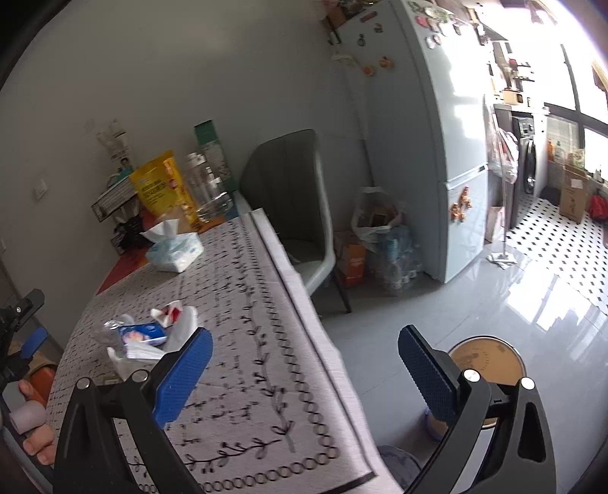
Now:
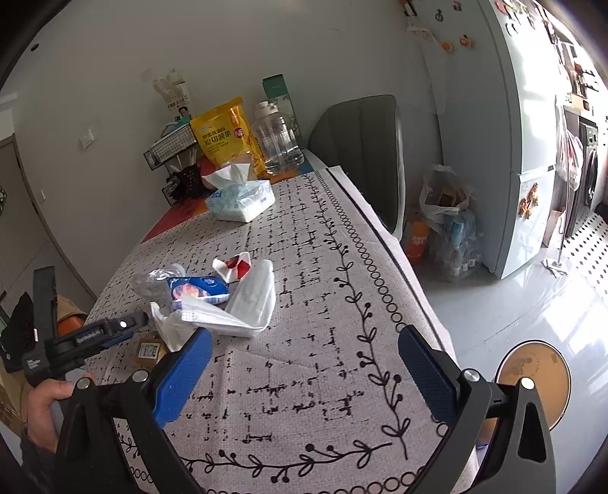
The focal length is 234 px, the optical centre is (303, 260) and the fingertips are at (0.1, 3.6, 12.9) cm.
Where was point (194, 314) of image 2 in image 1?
[139, 353]
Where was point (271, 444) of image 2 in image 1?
[199, 444]
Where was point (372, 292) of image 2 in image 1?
[267, 324]
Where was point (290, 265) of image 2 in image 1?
[210, 308]
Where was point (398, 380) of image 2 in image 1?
[283, 391]
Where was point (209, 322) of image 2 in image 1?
[148, 359]
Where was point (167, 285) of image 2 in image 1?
[118, 333]
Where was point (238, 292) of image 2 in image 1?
[171, 335]
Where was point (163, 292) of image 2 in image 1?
[117, 338]
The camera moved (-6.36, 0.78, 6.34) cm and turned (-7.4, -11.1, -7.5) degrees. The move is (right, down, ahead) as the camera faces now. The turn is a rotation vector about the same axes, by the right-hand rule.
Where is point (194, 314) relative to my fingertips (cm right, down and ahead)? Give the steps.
Same point in image 1: (139, 353)
Lens distortion: too large to triangulate
Depth by eye ~ 17.5 cm
Right of the camera ~ -9.0 cm
Down from the camera ~ 4.4 cm
Offset = (right, down, depth) - fingertips = (-9.0, 4.4, 17.5) - (0.1, 3.6, 12.9) = (-9.1, 0.8, 4.6) cm
Is that point where the fingertips would close? no
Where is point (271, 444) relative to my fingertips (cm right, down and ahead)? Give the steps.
Same point in image 1: (199, 444)
Lens distortion: too large to triangulate
Depth by eye ~ 13.1 cm
Right of the camera ~ -2.4 cm
Down from the camera ~ 13.4 cm
Offset = (right, down, depth) - fingertips = (-2.4, 13.4, 13.1) - (0.1, 3.6, 12.9) = (-2.5, 9.8, 0.2) cm
Is that point where the fingertips would close? no
